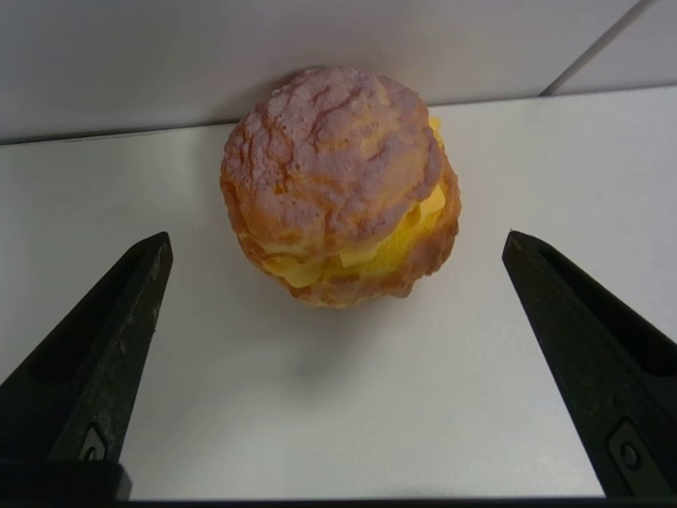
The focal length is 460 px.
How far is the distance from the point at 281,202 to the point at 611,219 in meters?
0.135

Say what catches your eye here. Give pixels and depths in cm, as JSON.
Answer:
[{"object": "small golden-brown bun", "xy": [340, 186], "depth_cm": 12.4}]

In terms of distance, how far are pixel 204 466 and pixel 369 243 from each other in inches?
4.43

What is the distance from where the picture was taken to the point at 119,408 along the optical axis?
83 millimetres

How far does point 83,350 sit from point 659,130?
0.216m

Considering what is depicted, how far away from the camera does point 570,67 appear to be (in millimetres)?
169

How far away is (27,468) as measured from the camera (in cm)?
5.5

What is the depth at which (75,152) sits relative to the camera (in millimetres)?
182

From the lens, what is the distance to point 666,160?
188mm

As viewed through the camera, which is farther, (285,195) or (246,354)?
(246,354)

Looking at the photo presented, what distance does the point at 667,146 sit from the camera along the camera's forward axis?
189 millimetres

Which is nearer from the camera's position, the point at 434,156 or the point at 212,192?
the point at 434,156

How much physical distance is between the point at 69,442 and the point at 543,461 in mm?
168

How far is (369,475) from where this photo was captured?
17.3 cm

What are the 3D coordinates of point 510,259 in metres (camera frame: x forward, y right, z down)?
(0.126, 0.046, 0.001)

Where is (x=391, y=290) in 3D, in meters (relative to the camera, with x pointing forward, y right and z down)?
(0.149, 0.017, 0.012)

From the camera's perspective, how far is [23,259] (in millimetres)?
178

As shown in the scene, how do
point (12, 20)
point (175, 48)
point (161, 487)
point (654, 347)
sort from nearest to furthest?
point (654, 347) < point (12, 20) < point (175, 48) < point (161, 487)
